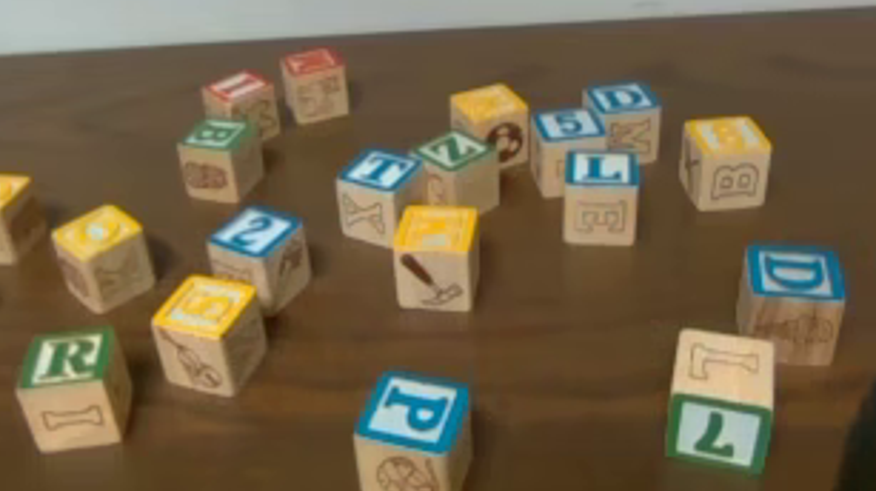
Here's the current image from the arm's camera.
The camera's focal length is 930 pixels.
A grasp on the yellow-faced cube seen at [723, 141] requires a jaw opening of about 3.6 cm.
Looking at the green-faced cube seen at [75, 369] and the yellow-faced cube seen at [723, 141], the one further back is the yellow-faced cube.
